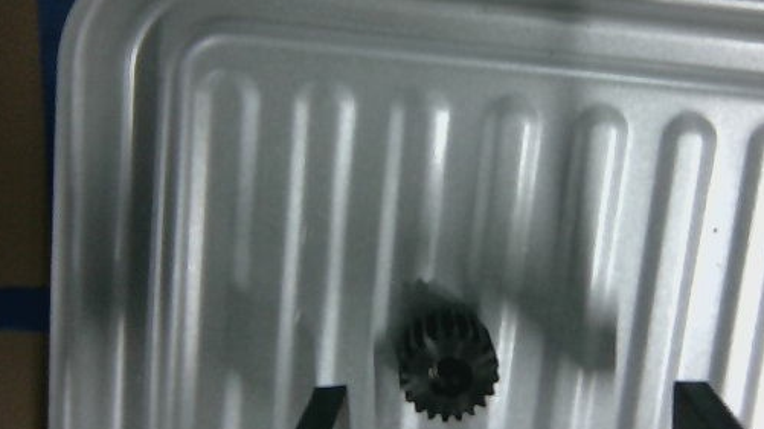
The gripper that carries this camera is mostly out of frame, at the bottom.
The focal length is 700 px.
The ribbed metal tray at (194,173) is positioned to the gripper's left.
